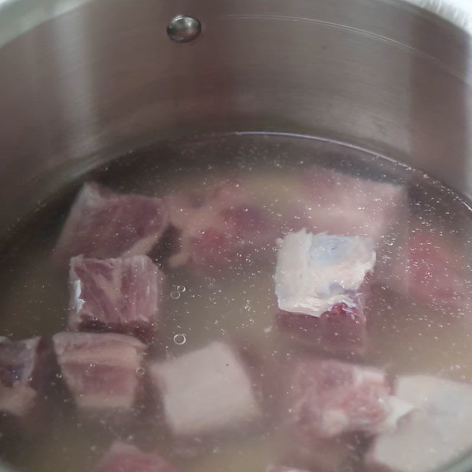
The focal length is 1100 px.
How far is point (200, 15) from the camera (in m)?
0.421
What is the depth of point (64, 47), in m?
0.408
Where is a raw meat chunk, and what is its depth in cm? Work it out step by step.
Position in the image: (341, 399)
Edges: (289, 393), (409, 407)
Size in the image = sqrt((409 - 289)**2 + (407 - 393)**2) = 121 px
Physical size ~ 4.1 cm
Depth = focal length * physical size / size in the image = 1100 * 4.1 / 121 = 37.3 cm
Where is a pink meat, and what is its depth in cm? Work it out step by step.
Position in the image: (324, 287)
Edges: (317, 234), (334, 350)
Size in the image = sqrt((334 - 317)**2 + (350 - 234)**2) = 117 px
Physical size ~ 4.3 cm
Depth = focal length * physical size / size in the image = 1100 * 4.3 / 117 = 40.4 cm
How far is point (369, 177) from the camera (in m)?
0.447
